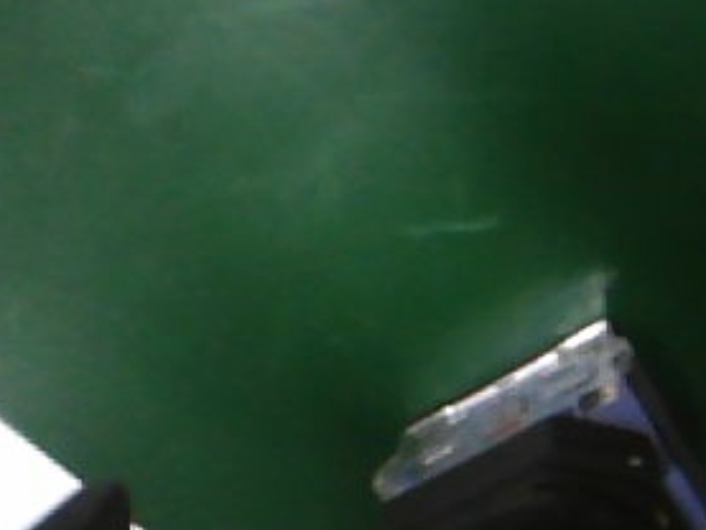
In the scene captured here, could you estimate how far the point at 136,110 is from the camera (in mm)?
168

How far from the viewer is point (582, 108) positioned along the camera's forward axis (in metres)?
0.158

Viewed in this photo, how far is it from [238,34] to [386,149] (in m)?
0.024

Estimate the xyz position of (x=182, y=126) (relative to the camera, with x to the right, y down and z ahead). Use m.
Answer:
(-0.022, -0.018, 0.167)

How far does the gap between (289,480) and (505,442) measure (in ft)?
0.130

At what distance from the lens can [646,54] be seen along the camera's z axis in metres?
0.155

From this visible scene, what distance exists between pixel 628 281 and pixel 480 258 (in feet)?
0.065

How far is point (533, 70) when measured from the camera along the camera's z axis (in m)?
0.158

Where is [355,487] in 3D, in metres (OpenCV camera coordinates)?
(0.001, 0.031, 0.178)

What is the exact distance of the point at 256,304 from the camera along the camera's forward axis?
17.3 centimetres

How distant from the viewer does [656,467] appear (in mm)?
144

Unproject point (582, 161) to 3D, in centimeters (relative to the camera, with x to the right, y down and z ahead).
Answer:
(3.0, -1.3, 16.0)

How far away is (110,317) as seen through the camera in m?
0.176

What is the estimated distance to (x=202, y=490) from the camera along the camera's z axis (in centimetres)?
18.1

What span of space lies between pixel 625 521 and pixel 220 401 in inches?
2.51

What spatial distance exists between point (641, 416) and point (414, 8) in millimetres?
58

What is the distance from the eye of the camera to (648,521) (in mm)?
138

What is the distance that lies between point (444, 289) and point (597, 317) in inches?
0.82
